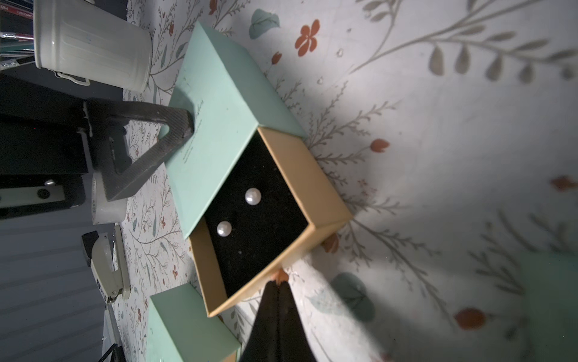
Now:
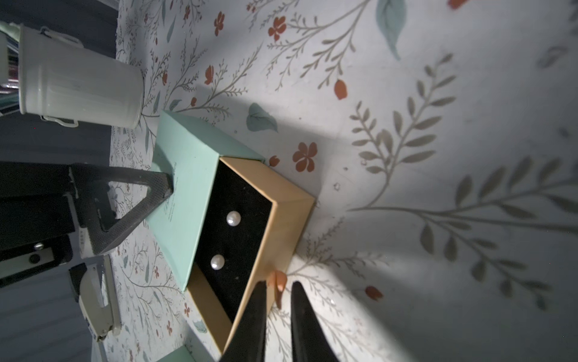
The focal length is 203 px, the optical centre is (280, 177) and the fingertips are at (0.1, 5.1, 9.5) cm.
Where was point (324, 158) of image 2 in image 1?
[327, 29]
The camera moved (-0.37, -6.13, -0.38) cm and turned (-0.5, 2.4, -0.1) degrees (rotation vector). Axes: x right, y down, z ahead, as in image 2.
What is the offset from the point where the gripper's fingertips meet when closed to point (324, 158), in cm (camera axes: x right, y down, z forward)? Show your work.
In image 1: (327, 29)
Lens distortion: small
Corrected for the turn = (327, 29) rotated by (0.5, -2.4, 0.1) degrees = (319, 28)
Parallax in y = 28 - 158 = -130 px
Pixels from centre = 28 - 177 = -149 px
Depth = (focal length * move down - pixels from centre * move ahead) / parallax = (203 * (-6.13) - (-149) * (-0.38)) / (-130) = (-1244.39 - 56.62) / (-130) = -1301.01 / (-130) = 10.0 cm
Right of the camera = (x - centre x) * depth / focal length = (324 - 280) * 10.0 / 203 = 2.2 cm
Down from the camera = (y - centre y) * depth / focal length = (158 - 177) * 10.0 / 203 = -0.9 cm
Offset = (right, down, depth) - fingertips = (2.2, -0.9, 10.0) - (0.1, 5.1, 9.5) = (2.1, -6.0, 0.5) cm
Is that point where the fingertips would close? no
